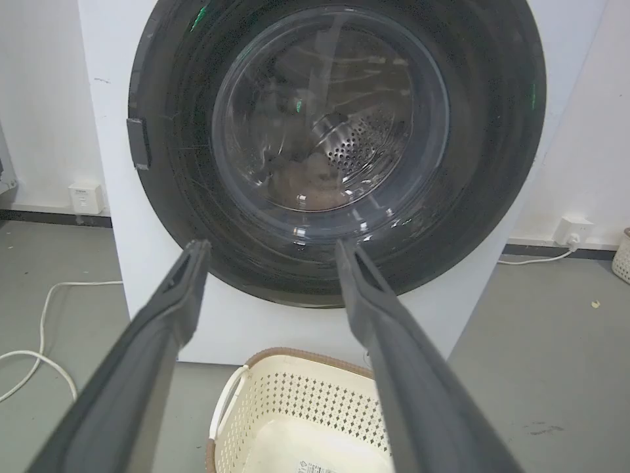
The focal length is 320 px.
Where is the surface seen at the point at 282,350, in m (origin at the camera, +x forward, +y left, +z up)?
(0.532, 0.055, -0.189)

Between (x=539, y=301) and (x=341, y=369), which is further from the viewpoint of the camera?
(x=539, y=301)

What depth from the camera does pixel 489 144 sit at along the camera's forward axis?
1.346 feet

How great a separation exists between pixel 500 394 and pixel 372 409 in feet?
1.14

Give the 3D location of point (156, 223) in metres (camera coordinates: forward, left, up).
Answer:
(0.462, 0.240, 0.019)

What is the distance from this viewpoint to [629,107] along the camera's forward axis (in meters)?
1.01

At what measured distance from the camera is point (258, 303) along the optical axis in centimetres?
55.8

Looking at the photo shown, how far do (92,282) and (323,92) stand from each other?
79.7 cm

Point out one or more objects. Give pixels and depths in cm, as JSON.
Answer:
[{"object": "cream perforated laundry basket", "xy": [252, 401], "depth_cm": 54.0}, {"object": "white washing machine", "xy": [113, 164], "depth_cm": 41.0}]

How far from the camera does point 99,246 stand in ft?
3.15

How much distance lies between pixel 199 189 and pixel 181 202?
3.0 centimetres

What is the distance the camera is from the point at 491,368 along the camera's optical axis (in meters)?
0.77

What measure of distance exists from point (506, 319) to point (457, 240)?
23.71 inches

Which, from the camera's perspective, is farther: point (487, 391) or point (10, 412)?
point (487, 391)

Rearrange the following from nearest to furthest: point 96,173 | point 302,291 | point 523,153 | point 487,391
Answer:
point 523,153 < point 302,291 < point 487,391 < point 96,173

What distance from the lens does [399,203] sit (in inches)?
19.68

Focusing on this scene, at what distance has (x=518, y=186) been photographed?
42.5cm

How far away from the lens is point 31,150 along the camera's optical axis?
2.994ft
